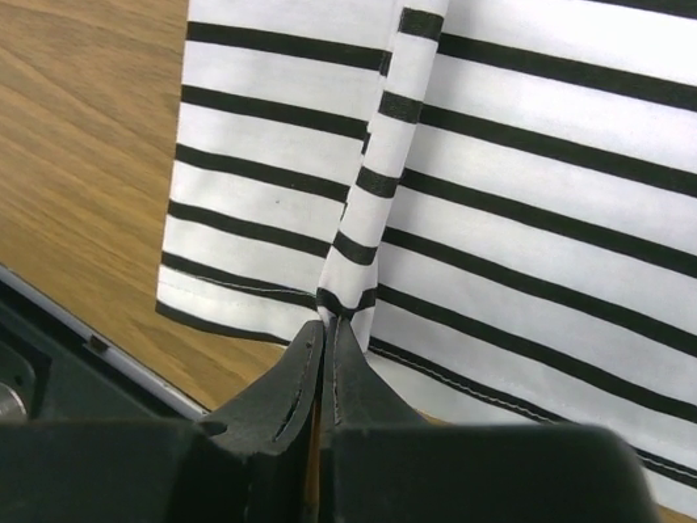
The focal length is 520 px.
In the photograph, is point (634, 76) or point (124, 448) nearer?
point (124, 448)

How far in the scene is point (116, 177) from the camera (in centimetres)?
19.9

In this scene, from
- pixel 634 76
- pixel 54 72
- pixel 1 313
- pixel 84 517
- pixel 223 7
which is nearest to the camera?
pixel 84 517

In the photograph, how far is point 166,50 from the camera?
0.175 m

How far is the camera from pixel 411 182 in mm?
152

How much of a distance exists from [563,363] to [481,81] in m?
0.084

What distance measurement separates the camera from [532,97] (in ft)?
0.446

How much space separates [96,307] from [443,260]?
0.155 m

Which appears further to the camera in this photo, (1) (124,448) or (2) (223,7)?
(2) (223,7)

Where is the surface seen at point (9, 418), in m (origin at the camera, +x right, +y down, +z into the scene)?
(-0.177, 0.082, 0.267)

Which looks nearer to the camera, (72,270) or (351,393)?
(351,393)

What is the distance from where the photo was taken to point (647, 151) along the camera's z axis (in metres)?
0.130

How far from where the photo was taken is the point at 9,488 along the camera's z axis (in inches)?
1.23

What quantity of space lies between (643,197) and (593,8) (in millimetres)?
49

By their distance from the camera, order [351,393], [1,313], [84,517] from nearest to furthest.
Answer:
[84,517]
[351,393]
[1,313]

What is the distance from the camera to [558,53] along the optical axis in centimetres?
13.1

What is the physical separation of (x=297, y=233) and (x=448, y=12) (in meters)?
0.081

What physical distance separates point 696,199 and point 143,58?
175 millimetres

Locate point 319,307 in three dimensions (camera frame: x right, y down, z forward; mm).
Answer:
(-9, 14, 162)

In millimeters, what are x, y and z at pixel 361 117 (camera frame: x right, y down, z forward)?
(4, -43, 155)

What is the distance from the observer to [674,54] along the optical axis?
4.81 inches

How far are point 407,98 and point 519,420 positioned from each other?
4.06 inches

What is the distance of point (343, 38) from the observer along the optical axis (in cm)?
15.0
